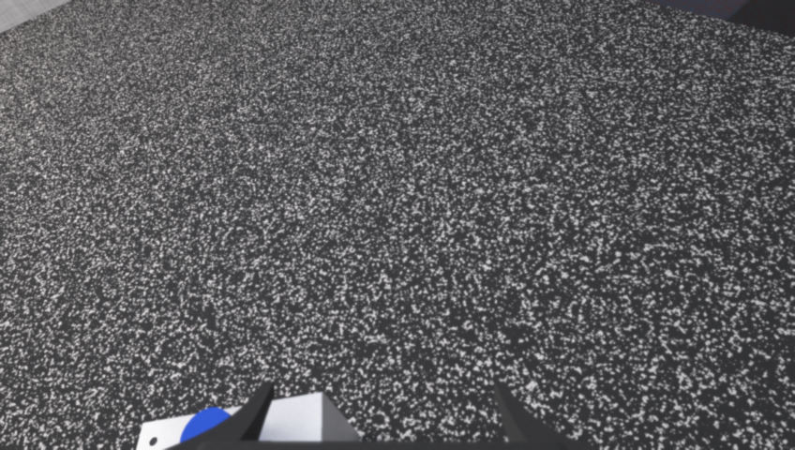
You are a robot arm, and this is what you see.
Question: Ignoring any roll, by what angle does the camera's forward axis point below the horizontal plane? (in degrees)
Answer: 49 degrees

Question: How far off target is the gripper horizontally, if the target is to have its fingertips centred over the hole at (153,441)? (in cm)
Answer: 12.4 cm

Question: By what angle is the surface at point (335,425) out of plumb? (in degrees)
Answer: 0 degrees

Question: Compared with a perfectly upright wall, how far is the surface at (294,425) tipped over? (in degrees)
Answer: 90 degrees

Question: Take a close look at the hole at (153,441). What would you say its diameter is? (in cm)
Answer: 0.4 cm

